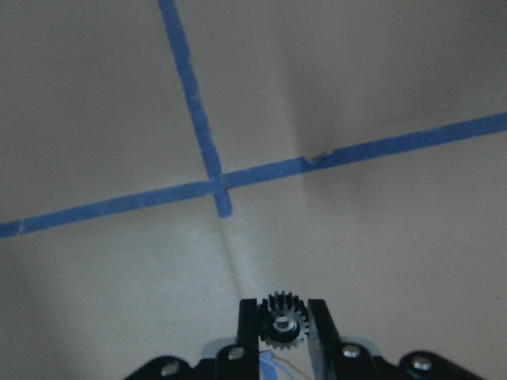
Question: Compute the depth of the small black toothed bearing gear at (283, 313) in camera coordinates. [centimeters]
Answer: 14.6 cm

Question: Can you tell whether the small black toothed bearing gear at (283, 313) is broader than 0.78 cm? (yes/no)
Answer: Yes

